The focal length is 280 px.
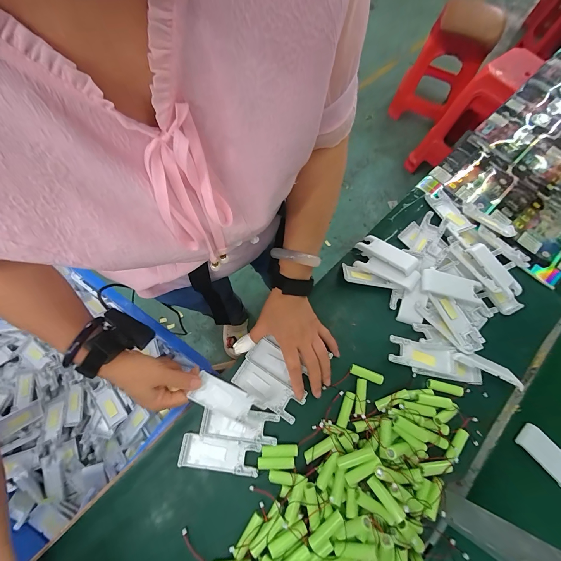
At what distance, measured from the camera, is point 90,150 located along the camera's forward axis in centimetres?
17.5

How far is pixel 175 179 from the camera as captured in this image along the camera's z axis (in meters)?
0.21

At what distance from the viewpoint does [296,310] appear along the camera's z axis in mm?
404

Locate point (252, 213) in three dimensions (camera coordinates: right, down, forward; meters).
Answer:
(-0.027, -0.063, 0.260)

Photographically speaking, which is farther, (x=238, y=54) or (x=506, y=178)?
(x=506, y=178)

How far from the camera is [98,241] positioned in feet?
0.68

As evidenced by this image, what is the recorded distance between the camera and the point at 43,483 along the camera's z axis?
0.53m

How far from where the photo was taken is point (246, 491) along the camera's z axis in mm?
364

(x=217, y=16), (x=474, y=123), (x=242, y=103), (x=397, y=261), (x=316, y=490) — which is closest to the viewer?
(x=217, y=16)

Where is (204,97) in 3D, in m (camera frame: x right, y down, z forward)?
(-0.052, -0.125, 0.190)

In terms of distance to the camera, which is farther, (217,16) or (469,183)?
(469,183)

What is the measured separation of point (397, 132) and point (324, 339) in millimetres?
1765

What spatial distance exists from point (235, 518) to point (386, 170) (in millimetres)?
1731

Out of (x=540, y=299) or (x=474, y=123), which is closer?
(x=540, y=299)

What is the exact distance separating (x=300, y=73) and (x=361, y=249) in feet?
1.17

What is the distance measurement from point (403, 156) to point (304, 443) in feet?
5.62

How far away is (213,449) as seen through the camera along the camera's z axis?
1.250ft

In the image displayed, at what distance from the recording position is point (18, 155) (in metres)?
0.16

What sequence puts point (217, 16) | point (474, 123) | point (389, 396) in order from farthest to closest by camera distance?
point (474, 123)
point (389, 396)
point (217, 16)

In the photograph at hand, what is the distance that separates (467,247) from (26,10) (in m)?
0.57

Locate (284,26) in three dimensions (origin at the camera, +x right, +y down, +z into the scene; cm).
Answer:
(0.3, -14.6, 16.0)

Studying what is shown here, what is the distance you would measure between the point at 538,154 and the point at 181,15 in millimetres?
826

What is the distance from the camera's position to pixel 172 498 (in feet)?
1.19
